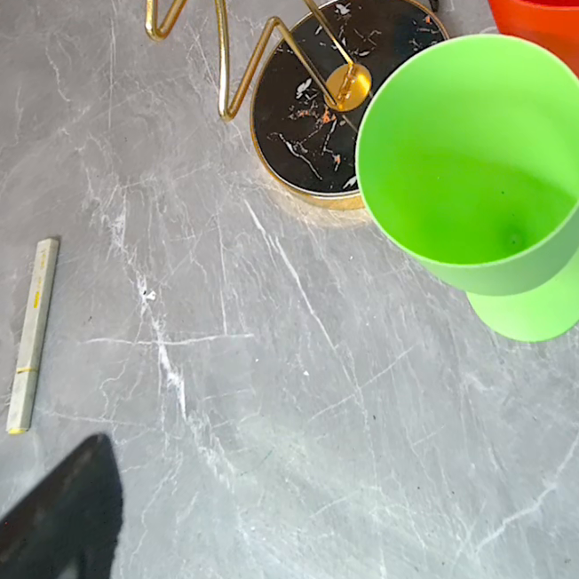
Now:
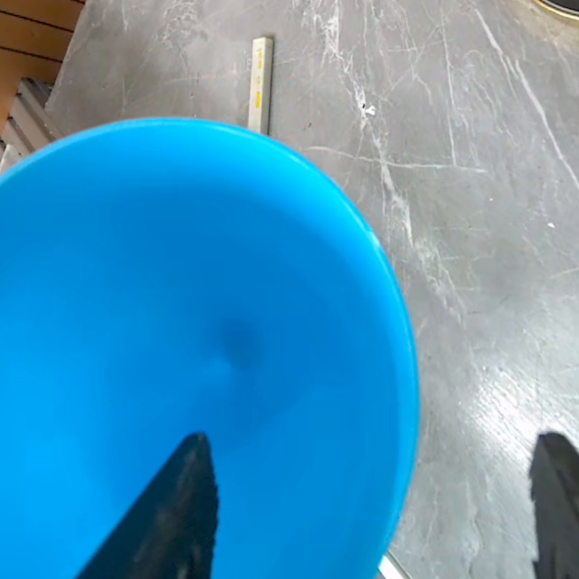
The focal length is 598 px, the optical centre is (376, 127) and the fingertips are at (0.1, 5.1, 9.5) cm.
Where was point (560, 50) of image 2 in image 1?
[309, 225]
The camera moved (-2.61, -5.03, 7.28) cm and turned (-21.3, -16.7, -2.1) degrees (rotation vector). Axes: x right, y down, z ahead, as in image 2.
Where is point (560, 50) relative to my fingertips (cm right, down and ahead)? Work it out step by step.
Same point in image 1: (309, 225)
Lens distortion: small
Corrected for the turn = (309, 225) rotated by (21.3, 16.7, 2.1) degrees = (488, -1)
Disparity in x = 488 − 560 = -72 px
Pixels from centre = 488 − 376 = 112 px
Depth = (focal length × move right − pixels from centre × move ahead) / disparity = (598 × (-2.61) − 112 × 7.28) / (-72) = (-1560.78 − 815.36) / (-72) = -2376.14 / (-72) = 33.0 cm
Right of the camera ≈ 10.2 cm
Down from the camera ≈ -4.0 cm
From the fingertips = (right, down, depth) − fingertips = (10.2, -4.0, 33.0) − (0.1, 5.1, 9.5) = (10.1, -9.1, 23.5) cm
Between the fingers? no
